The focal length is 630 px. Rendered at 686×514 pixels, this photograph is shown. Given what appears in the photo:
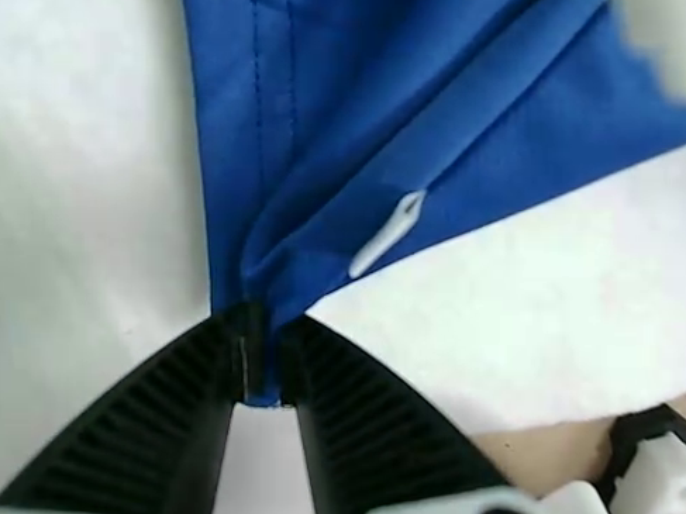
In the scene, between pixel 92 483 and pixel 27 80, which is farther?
pixel 27 80

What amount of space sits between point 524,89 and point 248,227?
0.220ft

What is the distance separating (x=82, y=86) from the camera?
0.438 ft

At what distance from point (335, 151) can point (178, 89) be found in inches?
1.46

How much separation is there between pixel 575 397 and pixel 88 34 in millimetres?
154

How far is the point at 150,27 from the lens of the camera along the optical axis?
12.9 centimetres

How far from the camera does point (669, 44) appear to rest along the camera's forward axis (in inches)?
5.33

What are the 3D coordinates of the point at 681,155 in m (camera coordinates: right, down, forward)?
(0.078, -0.024, 0.152)

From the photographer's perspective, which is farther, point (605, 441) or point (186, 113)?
point (605, 441)

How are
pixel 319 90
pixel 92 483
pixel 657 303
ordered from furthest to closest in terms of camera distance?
pixel 657 303 > pixel 319 90 > pixel 92 483

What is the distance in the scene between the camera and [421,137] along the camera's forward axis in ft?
0.452

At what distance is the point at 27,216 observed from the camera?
146mm

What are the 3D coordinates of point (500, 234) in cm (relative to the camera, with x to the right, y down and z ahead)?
(3.8, -0.6, 15.8)

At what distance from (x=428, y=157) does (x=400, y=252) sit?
0.96 inches

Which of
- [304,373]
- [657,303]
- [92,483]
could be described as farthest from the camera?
[657,303]

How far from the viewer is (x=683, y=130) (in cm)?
14.4

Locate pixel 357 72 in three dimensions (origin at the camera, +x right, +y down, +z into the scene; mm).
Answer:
(3, -39, 134)

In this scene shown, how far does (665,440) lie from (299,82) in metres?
0.144

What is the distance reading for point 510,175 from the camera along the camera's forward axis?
145 mm

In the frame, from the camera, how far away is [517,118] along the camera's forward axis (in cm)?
14.0

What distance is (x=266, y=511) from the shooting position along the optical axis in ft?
0.636

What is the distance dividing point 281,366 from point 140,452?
0.040 meters

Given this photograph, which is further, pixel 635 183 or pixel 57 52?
pixel 635 183
